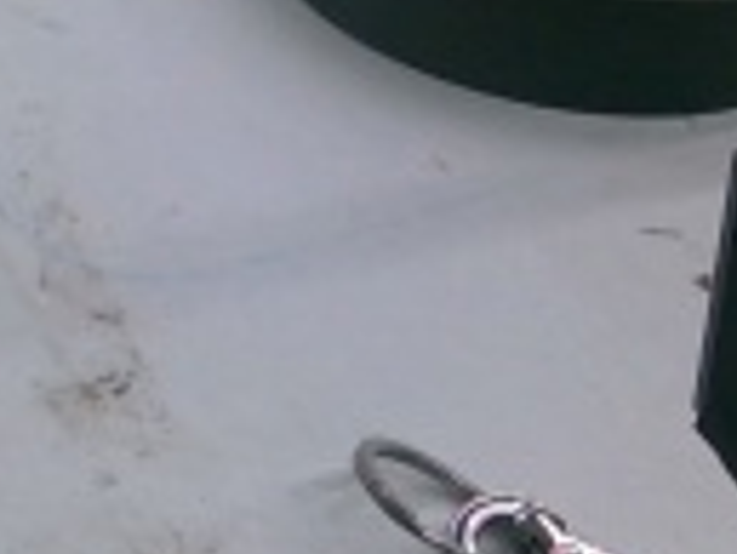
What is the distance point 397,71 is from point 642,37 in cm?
5.4

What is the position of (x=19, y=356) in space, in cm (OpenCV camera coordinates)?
(-5.9, 1.4, 20.4)

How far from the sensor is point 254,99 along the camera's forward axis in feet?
0.90

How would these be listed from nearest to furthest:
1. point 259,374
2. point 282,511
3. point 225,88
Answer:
point 282,511, point 259,374, point 225,88

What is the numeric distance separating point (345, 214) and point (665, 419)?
0.07 m

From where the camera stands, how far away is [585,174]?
0.889 ft

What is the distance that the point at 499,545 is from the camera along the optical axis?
19.1 cm

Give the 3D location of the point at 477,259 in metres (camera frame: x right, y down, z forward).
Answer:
(0.020, -0.004, 0.243)

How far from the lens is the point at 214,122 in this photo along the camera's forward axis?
0.27 m

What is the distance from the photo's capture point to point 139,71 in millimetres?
274

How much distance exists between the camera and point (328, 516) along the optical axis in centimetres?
19.1

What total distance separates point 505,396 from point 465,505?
27 millimetres

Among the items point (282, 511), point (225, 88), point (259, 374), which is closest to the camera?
point (282, 511)

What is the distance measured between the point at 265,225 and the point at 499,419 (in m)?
0.06

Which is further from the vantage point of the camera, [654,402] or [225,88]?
[225,88]

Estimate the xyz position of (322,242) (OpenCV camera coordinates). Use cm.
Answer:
(-0.9, -0.7, 24.0)

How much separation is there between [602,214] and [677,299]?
26mm

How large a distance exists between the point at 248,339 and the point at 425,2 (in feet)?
0.34

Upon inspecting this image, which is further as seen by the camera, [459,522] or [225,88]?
[225,88]

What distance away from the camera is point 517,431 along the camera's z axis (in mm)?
212

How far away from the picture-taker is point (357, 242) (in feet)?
0.79

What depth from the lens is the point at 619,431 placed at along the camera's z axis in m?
0.22
